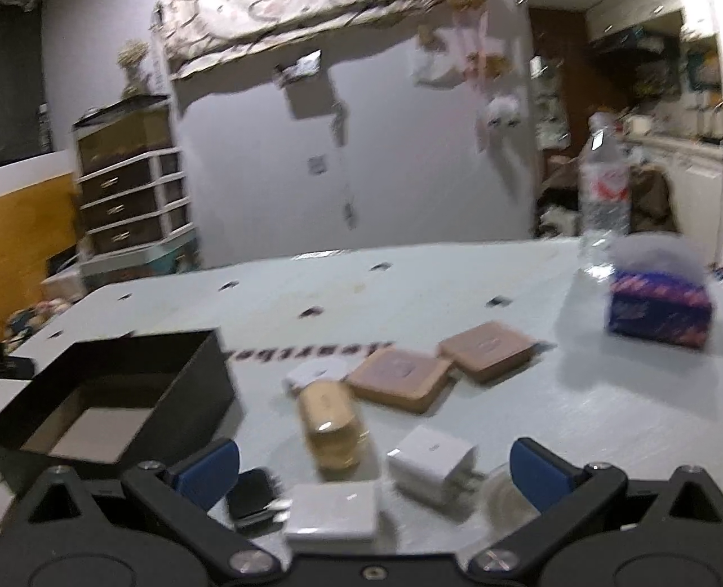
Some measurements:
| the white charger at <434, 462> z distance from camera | 236 millimeters |
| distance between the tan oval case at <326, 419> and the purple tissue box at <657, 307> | 336 millimeters |
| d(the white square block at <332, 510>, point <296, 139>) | 1243 millimeters |
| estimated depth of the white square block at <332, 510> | 210 millimeters |
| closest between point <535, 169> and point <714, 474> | point <714, 474> |
